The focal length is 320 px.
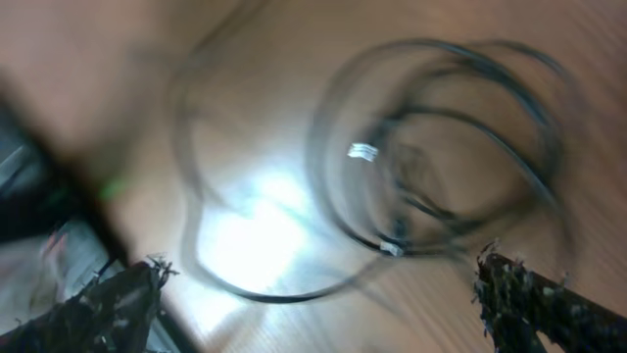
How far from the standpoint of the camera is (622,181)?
0.235m

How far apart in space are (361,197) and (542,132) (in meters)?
0.151

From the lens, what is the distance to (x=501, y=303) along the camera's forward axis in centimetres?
8.3

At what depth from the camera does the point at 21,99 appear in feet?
1.276

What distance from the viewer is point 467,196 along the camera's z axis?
26.4 centimetres

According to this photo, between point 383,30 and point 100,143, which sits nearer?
point 383,30

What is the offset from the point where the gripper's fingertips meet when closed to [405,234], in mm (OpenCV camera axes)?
(83, 18, 185)

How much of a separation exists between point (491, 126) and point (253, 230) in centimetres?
23.3

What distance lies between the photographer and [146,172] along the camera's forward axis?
347mm

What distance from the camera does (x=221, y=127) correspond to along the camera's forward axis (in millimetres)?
319

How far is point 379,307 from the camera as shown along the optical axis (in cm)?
29.1

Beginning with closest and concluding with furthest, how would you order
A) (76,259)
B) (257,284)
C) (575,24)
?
(575,24) → (257,284) → (76,259)

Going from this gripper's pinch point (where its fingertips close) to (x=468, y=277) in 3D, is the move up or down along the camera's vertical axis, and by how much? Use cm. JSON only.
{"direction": "down", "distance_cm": 5.3}

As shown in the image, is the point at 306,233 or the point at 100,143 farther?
the point at 100,143

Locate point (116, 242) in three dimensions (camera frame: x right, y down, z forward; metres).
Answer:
(-0.226, 0.079, 0.367)

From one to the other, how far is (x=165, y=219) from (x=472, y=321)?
0.317 m

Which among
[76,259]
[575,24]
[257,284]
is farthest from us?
[76,259]

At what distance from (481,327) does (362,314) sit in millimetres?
101

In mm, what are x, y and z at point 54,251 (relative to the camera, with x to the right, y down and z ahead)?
(-284, 85, 348)

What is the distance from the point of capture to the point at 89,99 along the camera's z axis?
361 mm

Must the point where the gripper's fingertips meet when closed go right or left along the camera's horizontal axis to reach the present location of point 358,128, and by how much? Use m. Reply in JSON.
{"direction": "right", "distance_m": 0.042}

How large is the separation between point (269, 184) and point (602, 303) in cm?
28.9

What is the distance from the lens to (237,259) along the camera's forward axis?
0.326 metres

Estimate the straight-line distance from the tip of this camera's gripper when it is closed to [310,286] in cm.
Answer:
22.5

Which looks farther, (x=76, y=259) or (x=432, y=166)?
(x=76, y=259)

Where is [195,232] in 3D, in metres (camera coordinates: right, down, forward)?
(-0.122, 0.061, 0.337)

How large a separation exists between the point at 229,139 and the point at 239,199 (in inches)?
2.39
